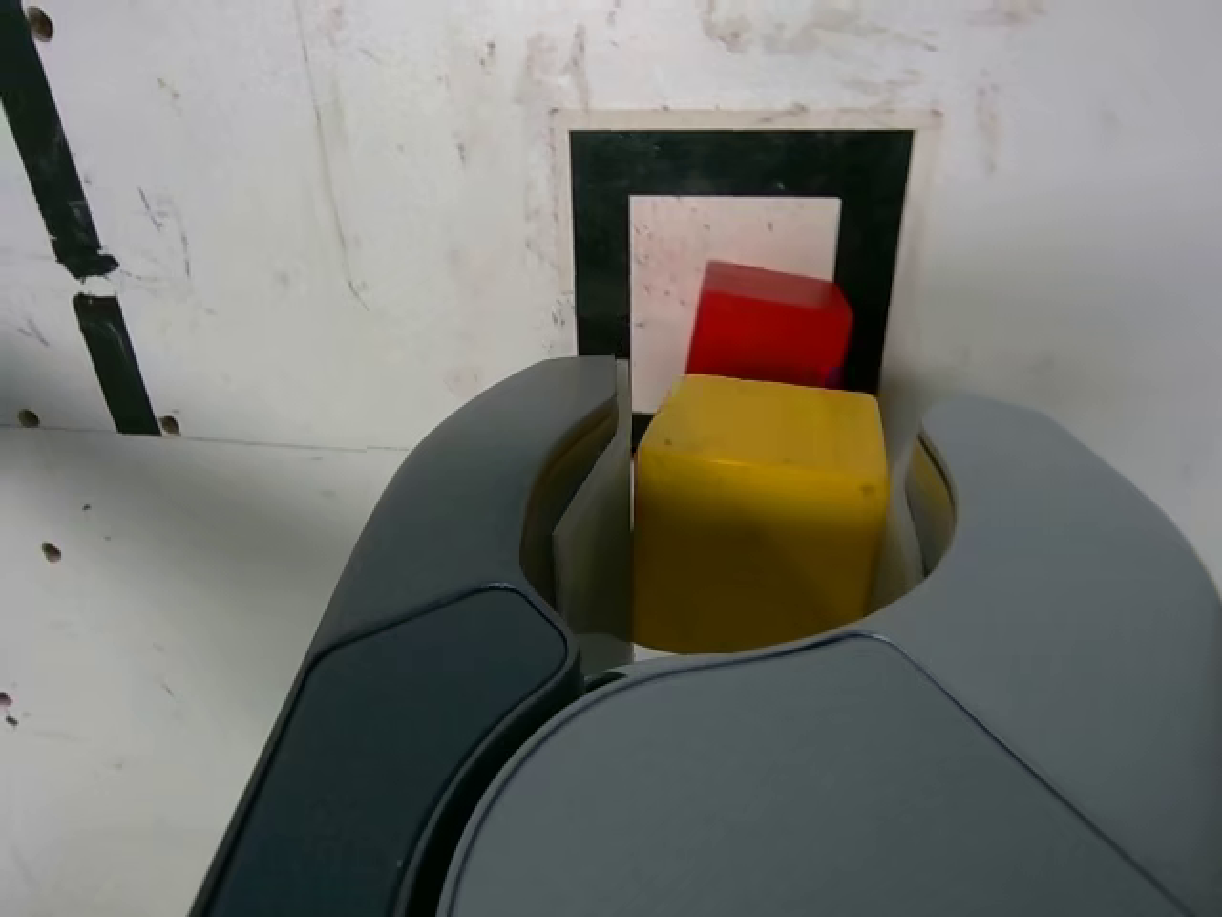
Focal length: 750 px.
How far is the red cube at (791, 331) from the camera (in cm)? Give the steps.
Actual size ≈ 3.9 cm
Edges: (698, 316), (849, 341)
Size in the image = √((849 - 698)² + (341 - 316)²) = 153 px
Distance = focal length × actual size / size in the image = 750 × 3.9 / 153 = 19.1 cm
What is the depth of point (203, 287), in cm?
25.9
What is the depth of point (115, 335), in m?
0.274
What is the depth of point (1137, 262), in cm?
20.6
